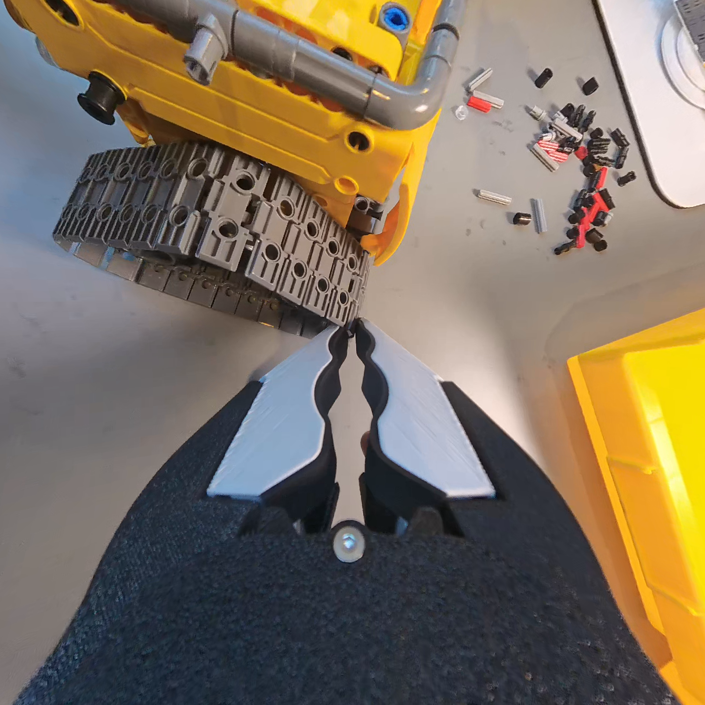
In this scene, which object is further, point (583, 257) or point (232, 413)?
point (583, 257)

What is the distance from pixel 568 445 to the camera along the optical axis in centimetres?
19.9

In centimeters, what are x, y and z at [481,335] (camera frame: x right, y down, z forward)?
(8.4, -1.1, 19.1)

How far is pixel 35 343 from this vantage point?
0.141 meters

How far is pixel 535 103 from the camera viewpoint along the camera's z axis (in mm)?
213

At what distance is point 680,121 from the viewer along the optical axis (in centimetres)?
23.6

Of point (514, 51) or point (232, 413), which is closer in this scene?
point (232, 413)

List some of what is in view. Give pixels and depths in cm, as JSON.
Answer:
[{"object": "dark grey linked plastic track", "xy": [228, 236], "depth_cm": 8.9}, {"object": "pale grey tabletop", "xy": [95, 400], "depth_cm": 14.4}]

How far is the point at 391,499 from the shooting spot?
0.074 m

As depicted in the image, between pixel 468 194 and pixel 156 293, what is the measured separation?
19.8 cm

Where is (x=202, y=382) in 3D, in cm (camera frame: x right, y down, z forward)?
(-7.9, 1.6, 15.5)

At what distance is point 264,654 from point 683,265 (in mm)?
349

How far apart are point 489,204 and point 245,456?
214mm

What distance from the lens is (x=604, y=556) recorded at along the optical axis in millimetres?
198

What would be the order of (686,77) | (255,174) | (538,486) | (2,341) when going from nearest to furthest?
(538,486), (255,174), (2,341), (686,77)

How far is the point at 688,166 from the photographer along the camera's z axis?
0.235 meters

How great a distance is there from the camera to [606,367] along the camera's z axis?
158 millimetres

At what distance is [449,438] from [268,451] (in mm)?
46
